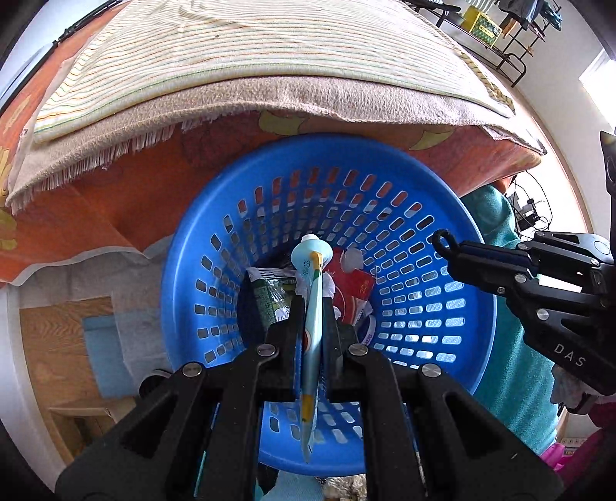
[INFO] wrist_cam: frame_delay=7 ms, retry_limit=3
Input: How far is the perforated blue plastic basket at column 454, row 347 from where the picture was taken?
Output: 170mm.
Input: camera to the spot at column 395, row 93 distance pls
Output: 127mm.
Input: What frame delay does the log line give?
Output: 7 ms
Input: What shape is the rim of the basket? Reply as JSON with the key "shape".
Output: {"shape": "round"}
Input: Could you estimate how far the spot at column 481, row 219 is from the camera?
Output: 356mm.
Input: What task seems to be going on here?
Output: A gripper is putting a long, flattened item into a basket or taking it out.
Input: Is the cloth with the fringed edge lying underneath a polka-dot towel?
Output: No, the towel is striped.
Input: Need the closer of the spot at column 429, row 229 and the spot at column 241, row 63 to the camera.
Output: The spot at column 241, row 63.
